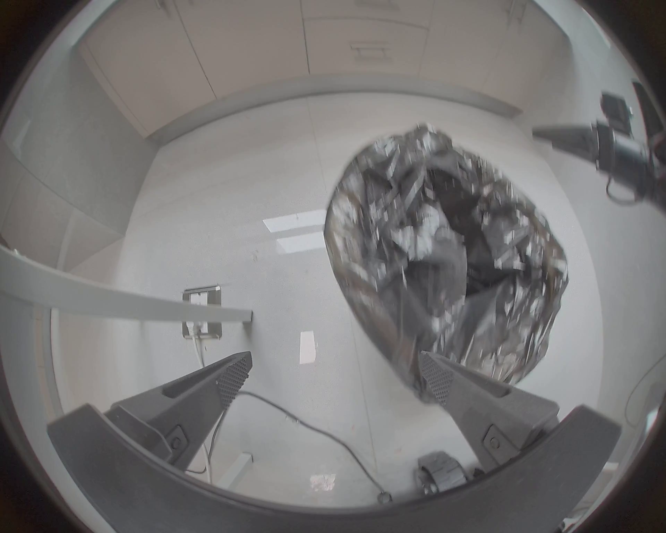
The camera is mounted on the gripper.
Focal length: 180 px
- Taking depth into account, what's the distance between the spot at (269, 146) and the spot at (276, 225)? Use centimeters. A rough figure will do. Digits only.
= 31
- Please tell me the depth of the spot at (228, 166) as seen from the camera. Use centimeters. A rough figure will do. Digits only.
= 48
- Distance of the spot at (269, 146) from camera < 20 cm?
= no
